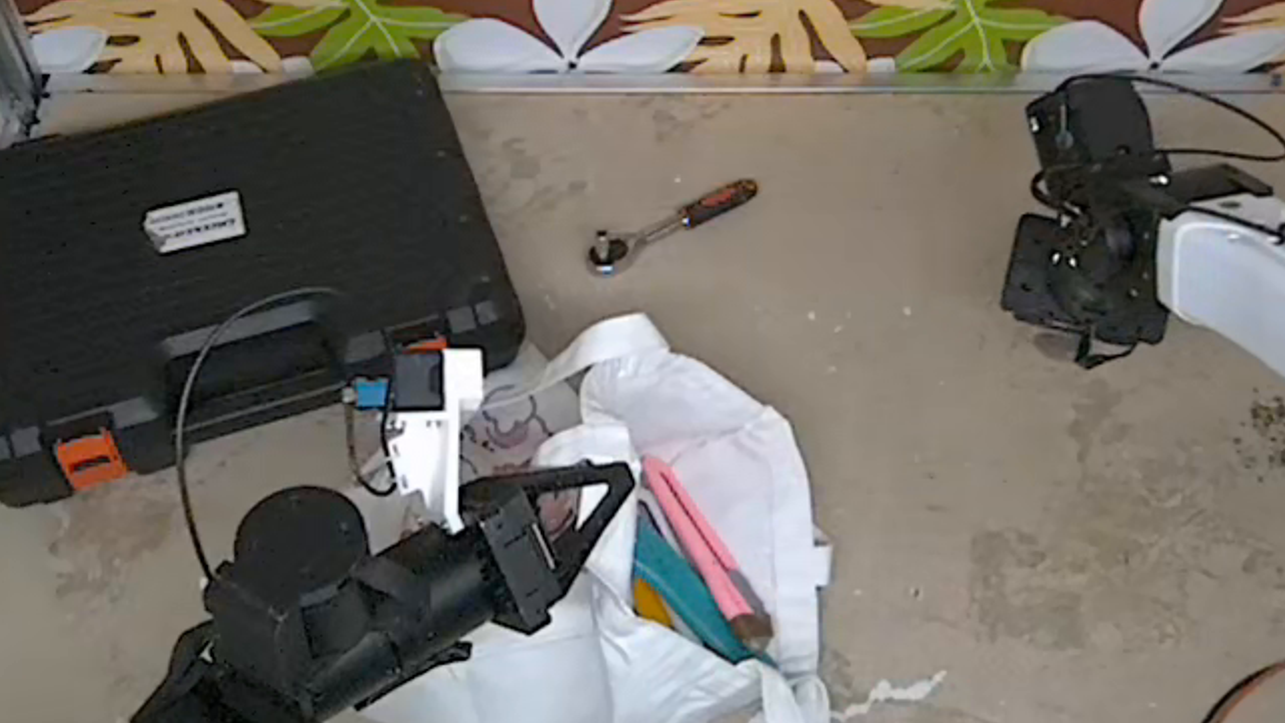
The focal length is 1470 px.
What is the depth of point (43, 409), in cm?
95.1
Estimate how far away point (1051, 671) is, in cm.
91.7
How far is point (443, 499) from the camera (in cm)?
71.5
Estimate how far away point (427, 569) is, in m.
0.706
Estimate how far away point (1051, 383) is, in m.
1.041
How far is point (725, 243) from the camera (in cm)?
113.6
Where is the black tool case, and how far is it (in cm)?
(127, 287), 99.6 cm
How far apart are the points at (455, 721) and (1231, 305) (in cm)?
49.5
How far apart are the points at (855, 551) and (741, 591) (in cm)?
10.0
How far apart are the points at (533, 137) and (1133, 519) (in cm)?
54.6
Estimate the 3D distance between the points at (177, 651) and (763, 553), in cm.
39.6
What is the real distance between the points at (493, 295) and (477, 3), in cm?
31.0
